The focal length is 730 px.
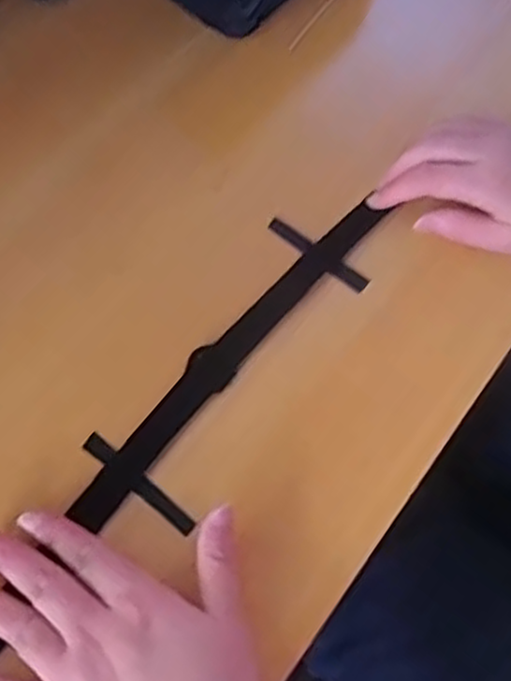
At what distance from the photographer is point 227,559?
0.353 meters

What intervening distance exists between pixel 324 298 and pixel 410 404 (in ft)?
0.255

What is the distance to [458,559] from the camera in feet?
1.414

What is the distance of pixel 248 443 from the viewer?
15.27 inches

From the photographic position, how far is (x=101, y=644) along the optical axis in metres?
0.332

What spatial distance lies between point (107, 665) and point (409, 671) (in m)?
0.181

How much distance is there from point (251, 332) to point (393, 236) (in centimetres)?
10.6

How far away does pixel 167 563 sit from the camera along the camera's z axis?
371 mm

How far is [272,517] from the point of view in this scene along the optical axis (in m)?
0.375

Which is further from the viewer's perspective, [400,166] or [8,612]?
[400,166]

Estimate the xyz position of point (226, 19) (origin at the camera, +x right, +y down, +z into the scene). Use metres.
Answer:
(-0.020, -0.226, 0.491)

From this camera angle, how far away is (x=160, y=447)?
394 millimetres

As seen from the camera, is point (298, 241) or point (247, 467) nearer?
point (247, 467)

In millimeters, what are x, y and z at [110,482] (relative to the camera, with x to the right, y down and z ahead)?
(-72, 70, 388)

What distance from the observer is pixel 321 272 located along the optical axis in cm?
42.7

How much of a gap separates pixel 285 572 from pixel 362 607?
0.090m

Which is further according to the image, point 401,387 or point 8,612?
point 401,387

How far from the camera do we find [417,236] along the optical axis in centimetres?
43.3

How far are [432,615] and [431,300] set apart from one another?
178mm

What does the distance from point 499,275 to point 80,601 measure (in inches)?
11.13

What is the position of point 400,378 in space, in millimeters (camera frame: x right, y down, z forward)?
(82, 21, 408)
